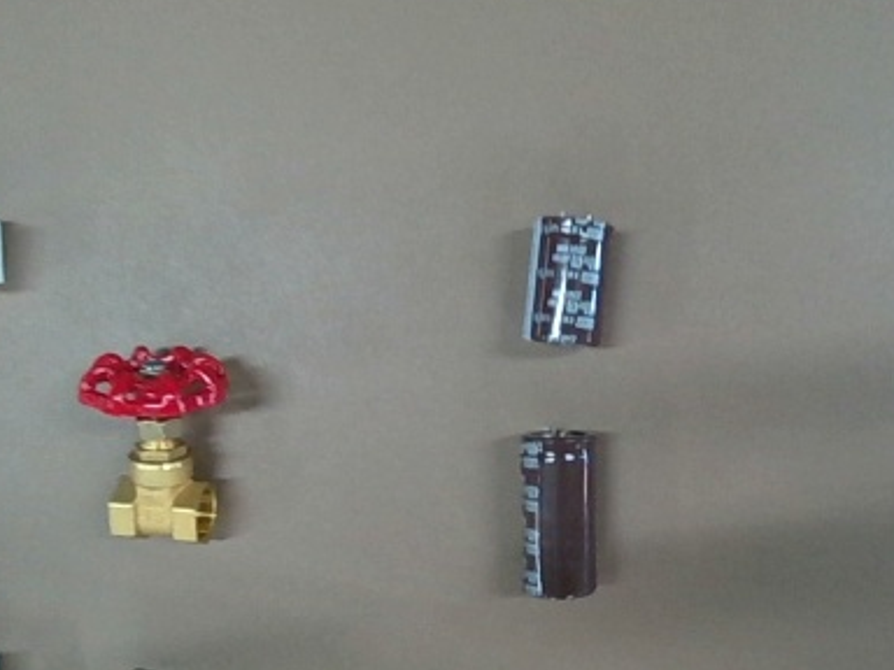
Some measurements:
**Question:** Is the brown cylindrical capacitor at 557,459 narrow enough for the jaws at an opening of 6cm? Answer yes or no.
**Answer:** Yes

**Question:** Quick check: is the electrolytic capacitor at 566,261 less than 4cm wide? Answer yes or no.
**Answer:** Yes

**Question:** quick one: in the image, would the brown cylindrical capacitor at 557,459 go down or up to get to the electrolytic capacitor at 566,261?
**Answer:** up

